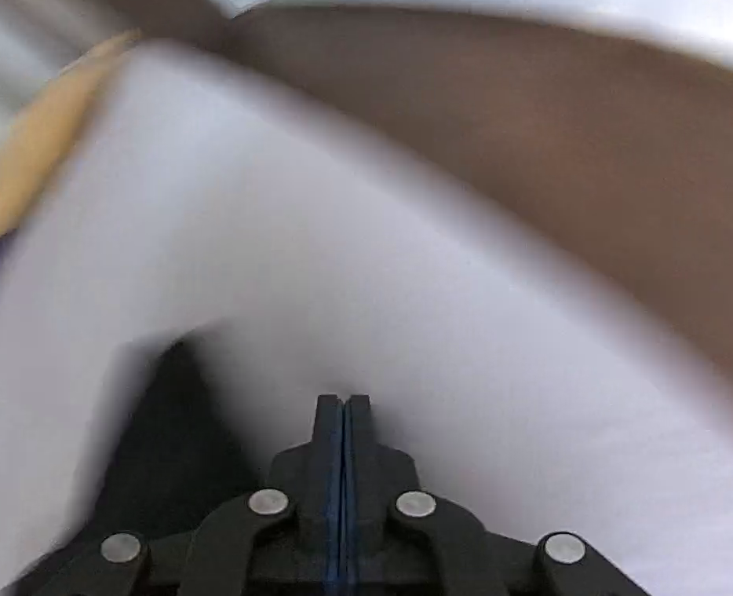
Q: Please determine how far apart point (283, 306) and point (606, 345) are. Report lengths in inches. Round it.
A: roughly 4 in
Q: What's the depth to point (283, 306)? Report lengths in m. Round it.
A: Point (283, 306) sits about 0.17 m away.
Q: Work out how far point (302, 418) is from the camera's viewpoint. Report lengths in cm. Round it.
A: I'd estimate 15 cm.
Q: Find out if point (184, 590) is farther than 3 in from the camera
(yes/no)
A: no
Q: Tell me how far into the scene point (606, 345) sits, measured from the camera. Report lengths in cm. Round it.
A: 11 cm from the camera.
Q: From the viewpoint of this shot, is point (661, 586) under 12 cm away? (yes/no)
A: yes
